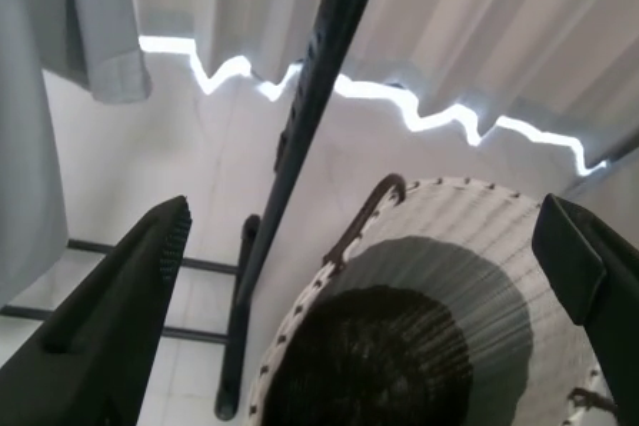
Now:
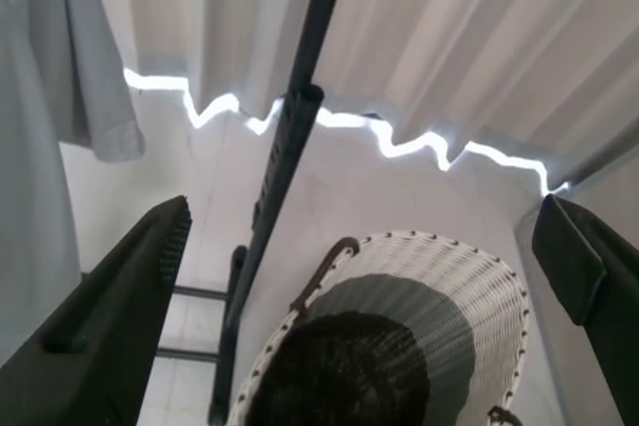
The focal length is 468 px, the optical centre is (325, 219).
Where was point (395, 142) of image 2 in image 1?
[421, 113]
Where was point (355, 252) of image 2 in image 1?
[400, 199]
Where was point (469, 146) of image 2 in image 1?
[500, 121]
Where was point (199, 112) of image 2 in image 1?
[209, 74]
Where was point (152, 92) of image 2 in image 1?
[155, 54]
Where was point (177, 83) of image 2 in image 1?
[184, 45]
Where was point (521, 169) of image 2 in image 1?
[555, 146]
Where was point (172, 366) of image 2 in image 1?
[174, 347]
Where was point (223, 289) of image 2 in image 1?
[233, 262]
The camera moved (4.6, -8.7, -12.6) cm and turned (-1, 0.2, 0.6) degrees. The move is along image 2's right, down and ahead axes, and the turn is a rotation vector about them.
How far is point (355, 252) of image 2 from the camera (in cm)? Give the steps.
Match in image 1: (400, 199)
Lens distortion: small
Without the rotation = (400, 199) rotated by (1, -0.2, -0.6) degrees = (398, 190)
Parallax in y = 190 - 252 = -62 px
Pixels from centre = 190 - 219 = -29 px
Depth = (focal length * move down - pixels from centre * move ahead) / parallax = (468 * (-8.7) - (-29) * (-12.6)) / (-62) = (-4071.6 - 365.4) / (-62) = -4437 / (-62) = 71.6 cm
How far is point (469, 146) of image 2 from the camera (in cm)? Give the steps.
Match in image 1: (500, 121)
Lens distortion: small
Without the rotation = (500, 121) rotated by (1, -0.2, -0.6) degrees = (498, 111)
Parallax in y = 111 - 146 = -35 px
Pixels from centre = 111 - 219 = -108 px
Depth = (focal length * move down - pixels from centre * move ahead) / parallax = (468 * (-8.7) - (-108) * (-12.6)) / (-35) = (-4071.6 - 1360.8) / (-35) = -5432.4 / (-35) = 155.2 cm
